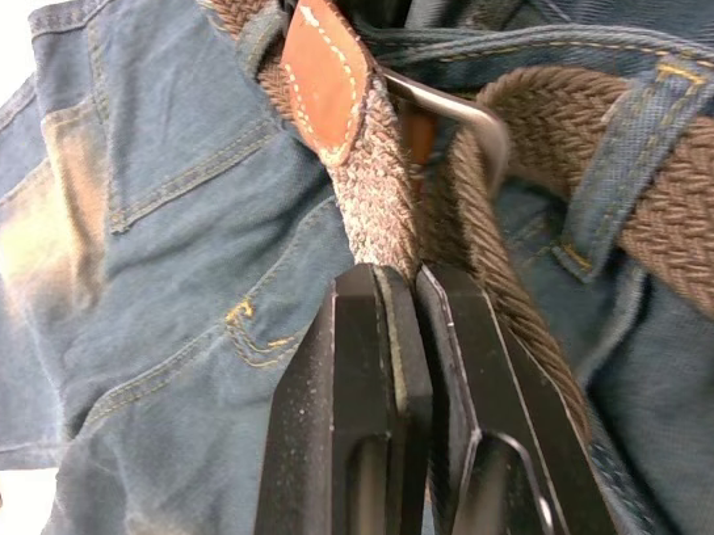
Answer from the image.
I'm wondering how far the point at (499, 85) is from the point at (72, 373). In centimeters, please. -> approximately 26.8 cm
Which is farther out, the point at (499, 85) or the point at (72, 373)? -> the point at (72, 373)
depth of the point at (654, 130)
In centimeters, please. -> approximately 10.8 cm
